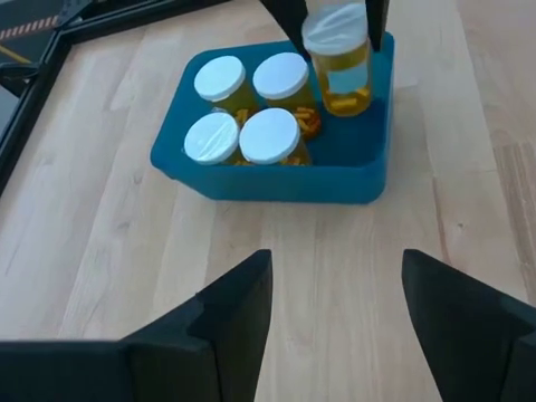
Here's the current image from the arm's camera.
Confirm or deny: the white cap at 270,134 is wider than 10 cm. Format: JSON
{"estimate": false}
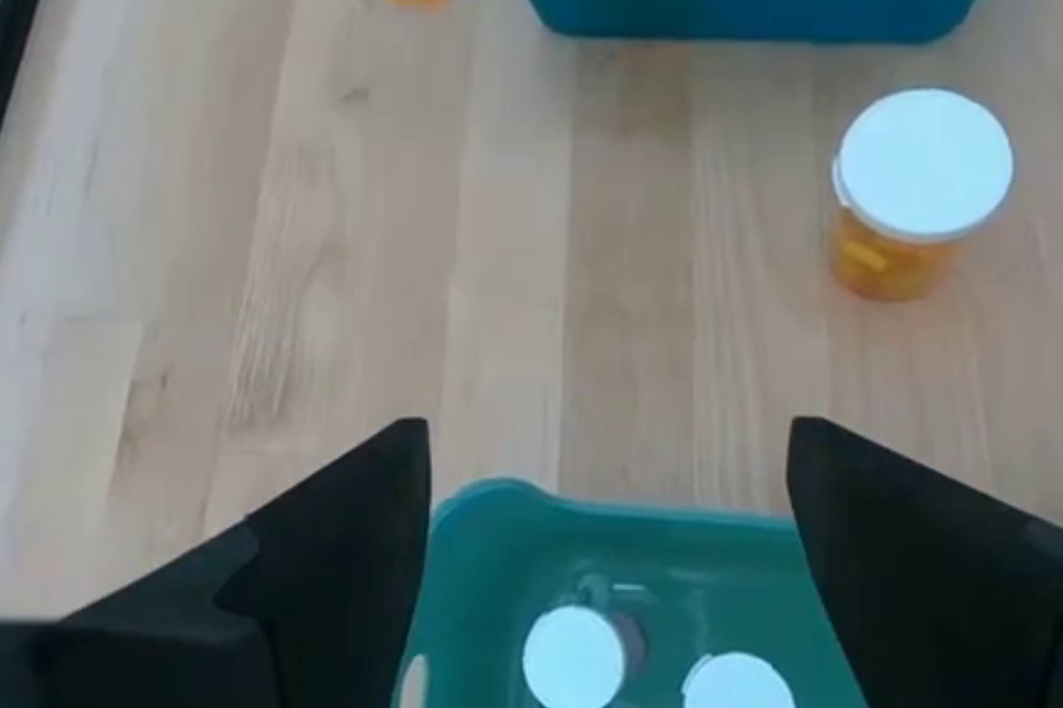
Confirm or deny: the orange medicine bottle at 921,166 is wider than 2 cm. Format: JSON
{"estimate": true}
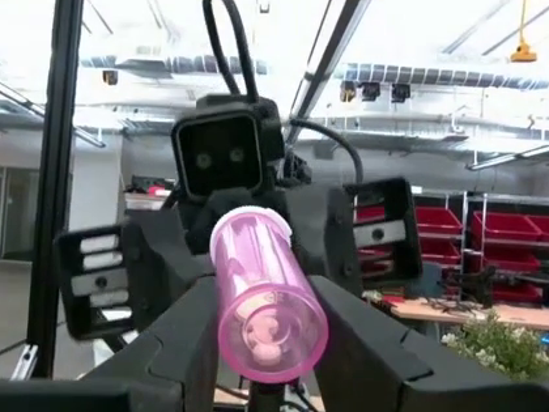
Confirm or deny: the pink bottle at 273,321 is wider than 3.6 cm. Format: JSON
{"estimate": false}
